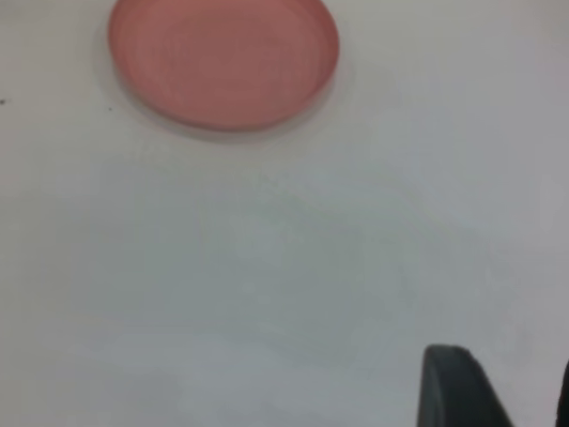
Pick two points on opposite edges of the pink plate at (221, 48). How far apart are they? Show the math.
Physical size ≈ 20.1 cm
Edges: (111, 49), (338, 49)
Size in the image = 338 - 111 = 227 px
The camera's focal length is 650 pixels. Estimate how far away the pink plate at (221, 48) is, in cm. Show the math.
Depth = focal length · physical size / size in the image = 650 · 20.1 / 227 = 57.6 cm
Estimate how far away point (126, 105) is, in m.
0.549
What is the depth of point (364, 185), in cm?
52.9
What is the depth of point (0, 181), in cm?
50.0
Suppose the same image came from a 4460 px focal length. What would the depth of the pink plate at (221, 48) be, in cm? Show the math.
Depth = focal length · physical size / size in the image = 4460 · 20.1 / 227 = 394.9 cm
